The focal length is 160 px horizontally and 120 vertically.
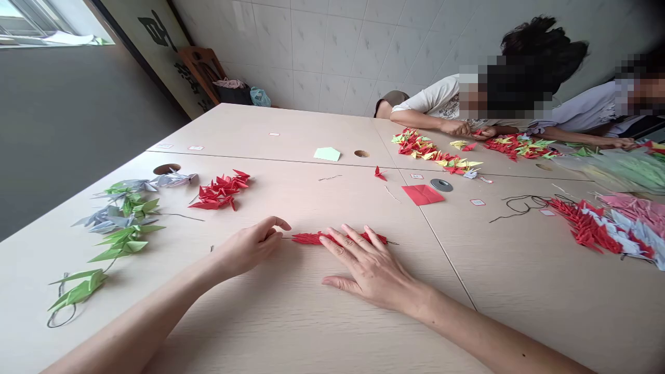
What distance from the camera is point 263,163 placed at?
458mm

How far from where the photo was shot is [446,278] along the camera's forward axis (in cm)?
27.6

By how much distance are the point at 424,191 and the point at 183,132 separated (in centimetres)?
79.3

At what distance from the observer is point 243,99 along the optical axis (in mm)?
1422

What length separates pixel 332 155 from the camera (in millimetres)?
515

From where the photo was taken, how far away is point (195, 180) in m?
0.391

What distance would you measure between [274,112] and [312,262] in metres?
0.840

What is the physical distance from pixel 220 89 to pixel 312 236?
179.7 centimetres

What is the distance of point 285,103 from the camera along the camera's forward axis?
1772 mm

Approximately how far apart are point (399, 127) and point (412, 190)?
0.547 meters

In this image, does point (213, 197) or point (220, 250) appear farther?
point (213, 197)

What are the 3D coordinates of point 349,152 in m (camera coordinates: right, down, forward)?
(0.077, -0.157, 0.556)

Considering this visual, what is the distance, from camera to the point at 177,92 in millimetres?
1151

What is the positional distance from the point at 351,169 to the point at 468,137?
70.1cm

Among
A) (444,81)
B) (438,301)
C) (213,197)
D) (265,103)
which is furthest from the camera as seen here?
(265,103)

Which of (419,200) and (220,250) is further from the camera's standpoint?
(419,200)

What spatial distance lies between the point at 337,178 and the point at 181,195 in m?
0.364

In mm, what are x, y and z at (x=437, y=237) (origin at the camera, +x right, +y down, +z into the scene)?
(229, 135, 339)

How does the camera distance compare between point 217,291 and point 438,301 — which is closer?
point 438,301

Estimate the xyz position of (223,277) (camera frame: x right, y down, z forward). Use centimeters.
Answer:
(-11.9, 13.5, 18.7)

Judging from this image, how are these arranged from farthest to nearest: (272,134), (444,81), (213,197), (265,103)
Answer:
(265,103)
(444,81)
(272,134)
(213,197)

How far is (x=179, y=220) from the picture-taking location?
31.4 cm

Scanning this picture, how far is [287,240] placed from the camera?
0.294 m
